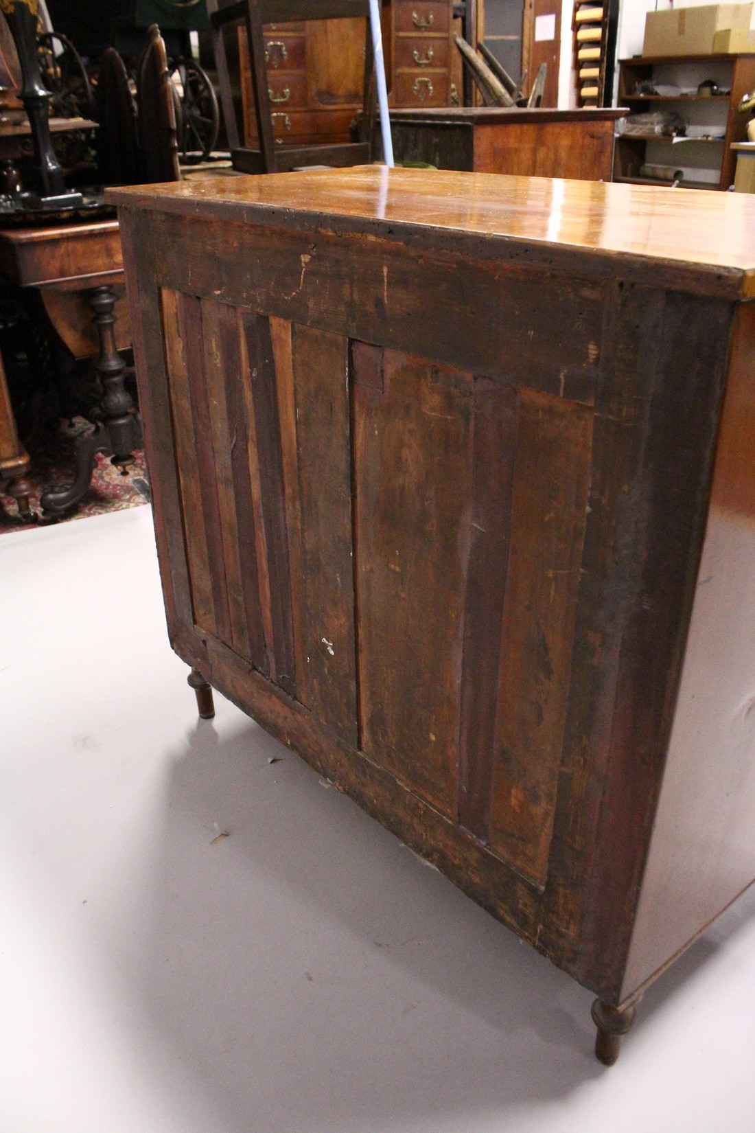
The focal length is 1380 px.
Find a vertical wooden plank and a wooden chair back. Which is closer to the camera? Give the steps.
Vertical wooden plank: at (538, 624), depth ≈ 213.6 cm
Wooden chair back: at (156, 113), depth ≈ 396.6 cm
Depths: 213.6 < 396.6
Answer: vertical wooden plank
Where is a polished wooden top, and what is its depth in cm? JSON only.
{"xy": [507, 113], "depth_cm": 461.9}
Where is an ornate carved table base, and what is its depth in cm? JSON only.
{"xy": [113, 410], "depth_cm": 379.3}
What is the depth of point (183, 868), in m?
2.570
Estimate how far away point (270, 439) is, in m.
2.437
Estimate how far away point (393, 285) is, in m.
2.160
